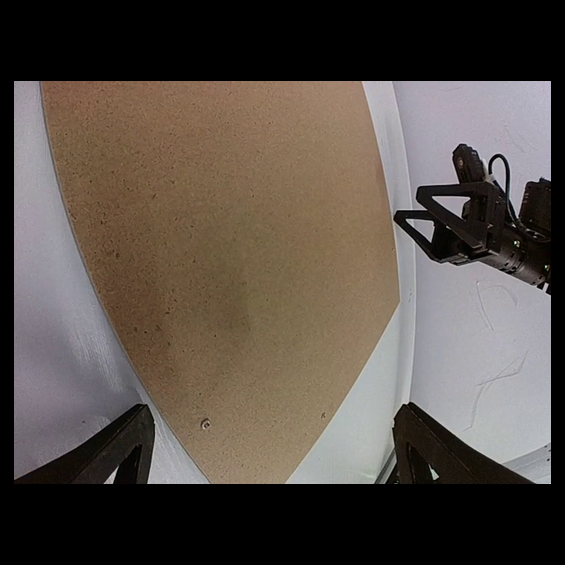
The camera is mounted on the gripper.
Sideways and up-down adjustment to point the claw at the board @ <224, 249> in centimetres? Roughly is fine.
Left: 2 cm and up: 5 cm.
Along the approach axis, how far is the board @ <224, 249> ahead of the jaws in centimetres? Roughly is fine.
5 cm.
